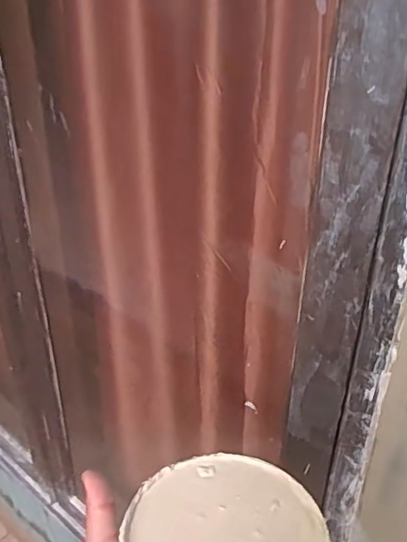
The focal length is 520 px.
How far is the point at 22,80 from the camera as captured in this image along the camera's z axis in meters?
0.91

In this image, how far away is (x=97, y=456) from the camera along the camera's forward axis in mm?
1344

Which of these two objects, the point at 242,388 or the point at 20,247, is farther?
the point at 242,388

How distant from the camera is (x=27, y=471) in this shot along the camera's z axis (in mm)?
1393

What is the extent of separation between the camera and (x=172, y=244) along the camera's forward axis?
3.641 ft

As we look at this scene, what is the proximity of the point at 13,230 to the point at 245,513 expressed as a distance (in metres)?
0.72

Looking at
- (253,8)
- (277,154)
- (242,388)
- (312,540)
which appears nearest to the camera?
(312,540)

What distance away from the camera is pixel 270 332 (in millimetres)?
1019

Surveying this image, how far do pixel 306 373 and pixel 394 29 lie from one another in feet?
1.16

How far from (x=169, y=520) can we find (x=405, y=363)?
0.25m

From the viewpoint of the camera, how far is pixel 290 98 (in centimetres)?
81.6

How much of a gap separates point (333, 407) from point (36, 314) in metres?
0.65

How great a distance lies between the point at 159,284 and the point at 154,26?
0.52m

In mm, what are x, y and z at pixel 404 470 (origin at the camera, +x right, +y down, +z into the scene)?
(208, 207, 513)

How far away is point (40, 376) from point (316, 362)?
73.6 cm

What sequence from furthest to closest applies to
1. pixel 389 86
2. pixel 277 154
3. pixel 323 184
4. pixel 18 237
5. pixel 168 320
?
pixel 168 320 > pixel 18 237 > pixel 277 154 > pixel 323 184 > pixel 389 86

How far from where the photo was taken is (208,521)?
0.38m

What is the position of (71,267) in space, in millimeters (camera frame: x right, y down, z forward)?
(-276, -5, 1145)

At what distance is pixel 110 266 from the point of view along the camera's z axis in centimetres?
117.4

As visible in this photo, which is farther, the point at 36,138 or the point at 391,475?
the point at 36,138

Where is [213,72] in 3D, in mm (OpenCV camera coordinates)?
(17, -284, 773)

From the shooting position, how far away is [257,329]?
101.5 cm
